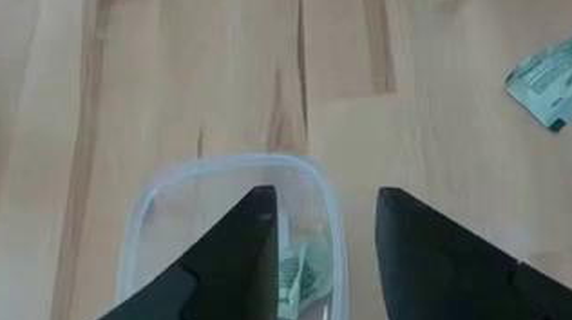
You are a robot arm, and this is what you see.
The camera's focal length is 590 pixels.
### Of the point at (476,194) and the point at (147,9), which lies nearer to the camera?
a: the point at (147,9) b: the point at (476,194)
b

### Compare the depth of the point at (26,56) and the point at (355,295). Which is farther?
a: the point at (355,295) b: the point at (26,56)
b

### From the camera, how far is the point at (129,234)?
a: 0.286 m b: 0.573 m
a

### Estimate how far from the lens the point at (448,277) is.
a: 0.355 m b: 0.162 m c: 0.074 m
c

